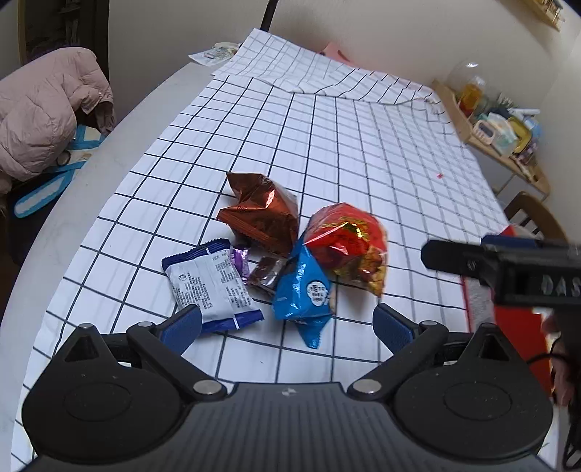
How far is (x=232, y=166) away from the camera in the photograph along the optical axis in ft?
1.110

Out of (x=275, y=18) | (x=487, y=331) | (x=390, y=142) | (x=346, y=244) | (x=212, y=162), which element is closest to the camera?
(x=487, y=331)

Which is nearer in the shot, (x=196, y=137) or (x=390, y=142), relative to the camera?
(x=196, y=137)

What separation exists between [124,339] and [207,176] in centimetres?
26.3

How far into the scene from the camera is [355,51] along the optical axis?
0.768 m

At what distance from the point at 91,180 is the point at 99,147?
74 mm

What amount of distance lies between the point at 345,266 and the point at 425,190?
0.294 m

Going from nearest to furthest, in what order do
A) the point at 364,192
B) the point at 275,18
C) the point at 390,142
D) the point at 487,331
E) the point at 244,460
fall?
the point at 244,460 → the point at 487,331 → the point at 364,192 → the point at 390,142 → the point at 275,18

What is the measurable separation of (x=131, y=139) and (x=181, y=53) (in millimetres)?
727

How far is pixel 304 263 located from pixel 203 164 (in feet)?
0.687

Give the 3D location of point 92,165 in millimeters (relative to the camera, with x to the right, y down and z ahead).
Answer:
(-259, -102, 281)

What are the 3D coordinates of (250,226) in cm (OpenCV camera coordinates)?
(-3.4, -1.4, 24.1)

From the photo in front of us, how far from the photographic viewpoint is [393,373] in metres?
0.065

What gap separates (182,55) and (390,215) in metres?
0.940

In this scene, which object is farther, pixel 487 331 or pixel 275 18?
pixel 275 18

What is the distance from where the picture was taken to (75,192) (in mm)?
251

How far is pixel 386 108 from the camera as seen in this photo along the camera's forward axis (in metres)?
0.632

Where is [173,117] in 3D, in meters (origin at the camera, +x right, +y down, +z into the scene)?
(-0.185, -0.200, 0.376)

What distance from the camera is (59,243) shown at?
21.1 cm

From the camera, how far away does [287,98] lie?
0.503 m

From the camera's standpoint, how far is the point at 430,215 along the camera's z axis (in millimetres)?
391

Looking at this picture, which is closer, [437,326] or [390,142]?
[437,326]

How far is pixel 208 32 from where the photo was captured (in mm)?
714
